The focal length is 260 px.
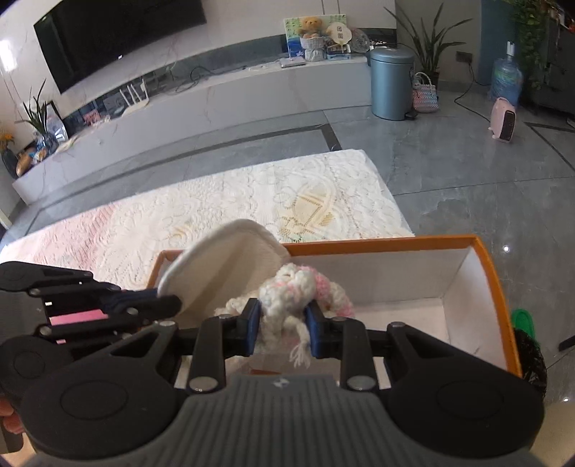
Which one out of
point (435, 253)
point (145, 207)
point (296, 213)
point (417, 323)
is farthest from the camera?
point (145, 207)

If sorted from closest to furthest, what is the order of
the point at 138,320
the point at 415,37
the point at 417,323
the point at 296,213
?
the point at 138,320, the point at 417,323, the point at 296,213, the point at 415,37

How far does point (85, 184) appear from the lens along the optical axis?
4.979ft

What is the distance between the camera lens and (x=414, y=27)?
1.16m

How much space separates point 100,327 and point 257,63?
1747 millimetres

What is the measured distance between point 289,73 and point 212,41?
544 mm

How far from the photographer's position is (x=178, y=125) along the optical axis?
1.45 m

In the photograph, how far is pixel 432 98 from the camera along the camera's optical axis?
1252 mm

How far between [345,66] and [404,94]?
362 millimetres

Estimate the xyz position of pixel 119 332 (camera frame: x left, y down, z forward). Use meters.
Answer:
(0.102, 0.056, 0.139)

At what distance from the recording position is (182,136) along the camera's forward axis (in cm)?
150.7

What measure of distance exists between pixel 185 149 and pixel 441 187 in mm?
1339

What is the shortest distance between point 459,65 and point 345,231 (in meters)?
2.05

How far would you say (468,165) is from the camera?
1002 millimetres

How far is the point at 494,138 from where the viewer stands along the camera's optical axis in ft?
3.62

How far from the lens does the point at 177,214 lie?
439 mm

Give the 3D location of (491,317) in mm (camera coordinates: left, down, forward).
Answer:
(-162, 59, 158)

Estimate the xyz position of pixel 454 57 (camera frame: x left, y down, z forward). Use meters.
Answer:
(-1.253, -1.349, 1.315)

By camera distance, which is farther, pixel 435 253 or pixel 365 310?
pixel 365 310

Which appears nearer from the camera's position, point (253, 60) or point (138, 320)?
point (138, 320)

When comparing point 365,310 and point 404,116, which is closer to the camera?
point 365,310

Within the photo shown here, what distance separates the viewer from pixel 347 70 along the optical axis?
126.0 cm

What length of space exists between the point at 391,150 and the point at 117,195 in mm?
1450
